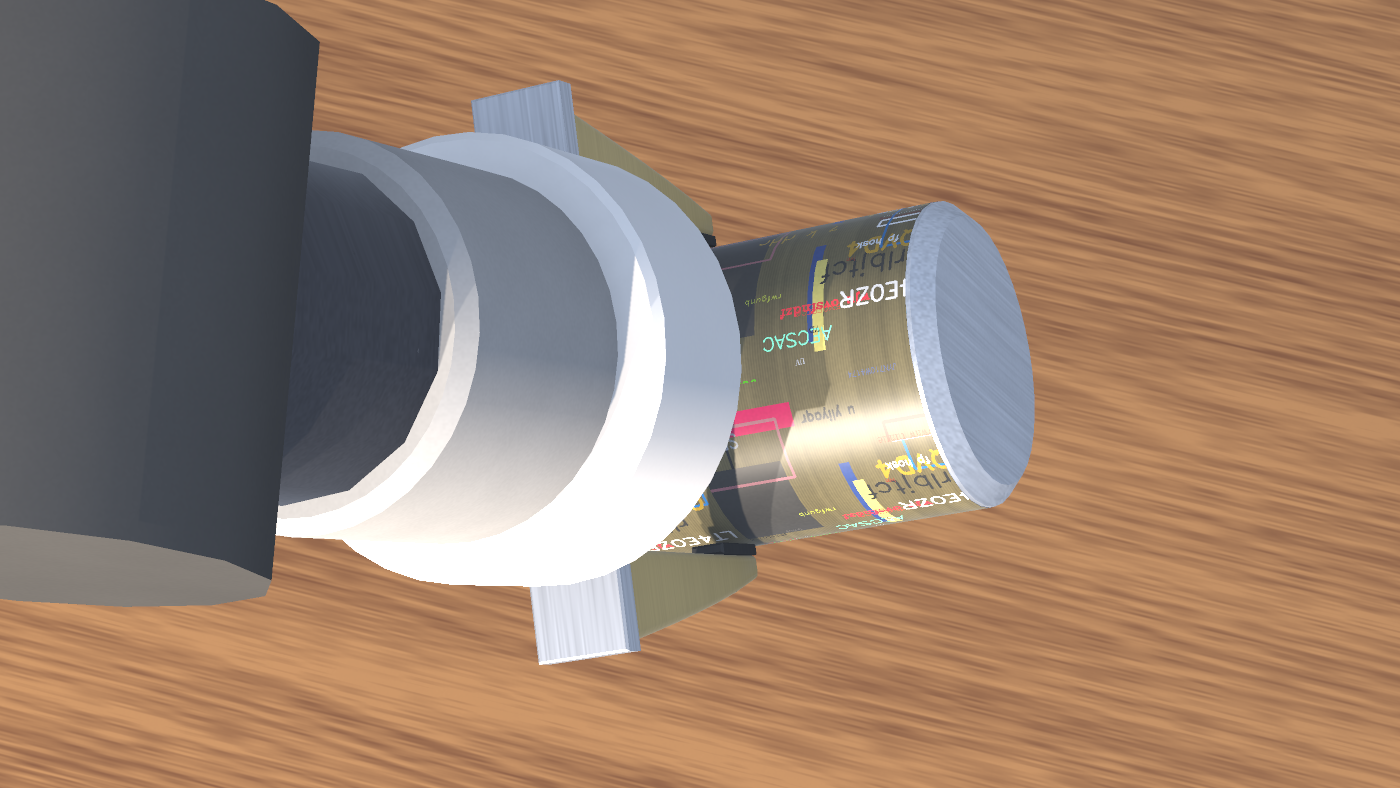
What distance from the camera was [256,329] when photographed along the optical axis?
0.468 m

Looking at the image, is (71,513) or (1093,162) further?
(1093,162)

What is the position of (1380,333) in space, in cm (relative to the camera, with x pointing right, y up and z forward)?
(18.5, 1.6, 88.3)

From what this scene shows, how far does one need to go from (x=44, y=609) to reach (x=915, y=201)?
0.263m

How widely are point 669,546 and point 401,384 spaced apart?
0.184 m

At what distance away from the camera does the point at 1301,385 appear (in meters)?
0.880

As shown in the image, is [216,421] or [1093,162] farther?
[1093,162]

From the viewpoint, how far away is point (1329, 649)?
0.865m

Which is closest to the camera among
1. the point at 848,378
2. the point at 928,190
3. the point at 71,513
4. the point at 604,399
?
the point at 71,513

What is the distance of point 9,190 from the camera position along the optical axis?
0.449 m

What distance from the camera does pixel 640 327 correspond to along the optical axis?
58.5 centimetres

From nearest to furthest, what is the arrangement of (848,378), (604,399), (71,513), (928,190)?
(71,513), (604,399), (848,378), (928,190)

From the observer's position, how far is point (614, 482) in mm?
586

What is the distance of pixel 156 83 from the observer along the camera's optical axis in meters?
0.458

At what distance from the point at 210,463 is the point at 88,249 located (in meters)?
0.035

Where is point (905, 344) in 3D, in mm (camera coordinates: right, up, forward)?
(42, 10, 660)

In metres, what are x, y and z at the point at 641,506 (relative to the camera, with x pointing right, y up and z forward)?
(-0.011, -0.021, 0.598)

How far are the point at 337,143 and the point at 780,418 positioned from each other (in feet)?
0.506

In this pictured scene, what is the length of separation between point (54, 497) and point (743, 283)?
0.262 meters

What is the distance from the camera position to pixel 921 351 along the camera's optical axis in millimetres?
659

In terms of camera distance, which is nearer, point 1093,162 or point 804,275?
point 804,275

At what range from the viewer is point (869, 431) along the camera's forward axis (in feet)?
2.186
